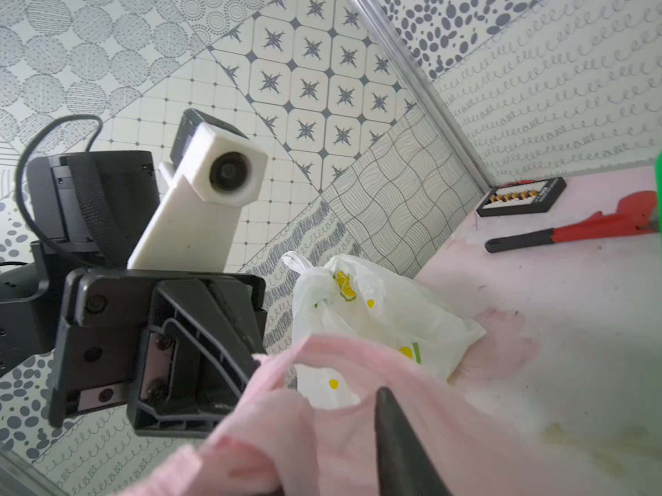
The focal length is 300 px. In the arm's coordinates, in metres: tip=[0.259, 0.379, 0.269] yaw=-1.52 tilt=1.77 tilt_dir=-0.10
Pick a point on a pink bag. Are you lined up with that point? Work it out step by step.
Pink bag: at (287, 444)
Spot straight below the gripper: below the picture
Offset right in the picture ~ -0.003 m
Offset up in the picture ~ -0.021 m, after correcting for the viewing angle (in raw pixels, the point is above the landing spot)
Picture right, in the arm's axes = (cos(yaw), sin(yaw)) = (cos(-1.52), sin(-1.52)) = (0.051, -0.999)
Picture up, in the arm's axes = (-sin(yaw), cos(yaw)) = (0.999, 0.051)
Move = offset right * picture right + offset up * picture up = -0.003 * (0.051, -0.999) + (-0.021) * (0.999, 0.051) = (-0.021, 0.002) m
Goal = tip + move = (0.259, 0.379) + (-0.021, 0.002) = (0.238, 0.381) m
Length of the move = sqrt((-0.021)**2 + 0.002**2) = 0.021 m
Lined up (within 0.02 m)? 0.021 >= 0.02, so no
